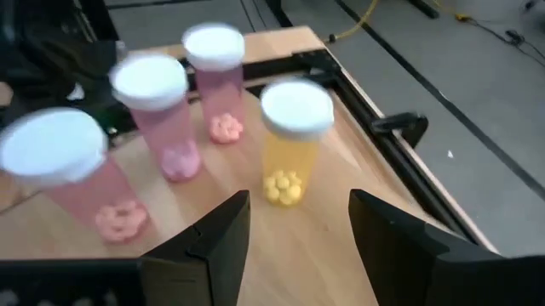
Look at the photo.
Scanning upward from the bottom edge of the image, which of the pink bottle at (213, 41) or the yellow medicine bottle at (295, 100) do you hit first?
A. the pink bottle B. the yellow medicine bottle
B.
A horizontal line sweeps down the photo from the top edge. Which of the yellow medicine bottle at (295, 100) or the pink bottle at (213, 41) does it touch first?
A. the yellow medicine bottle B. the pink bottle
B.
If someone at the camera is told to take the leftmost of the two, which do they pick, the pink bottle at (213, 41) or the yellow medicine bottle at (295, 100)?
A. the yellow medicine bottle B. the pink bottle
B.
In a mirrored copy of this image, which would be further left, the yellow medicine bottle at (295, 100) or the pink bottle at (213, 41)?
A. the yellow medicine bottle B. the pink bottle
A.
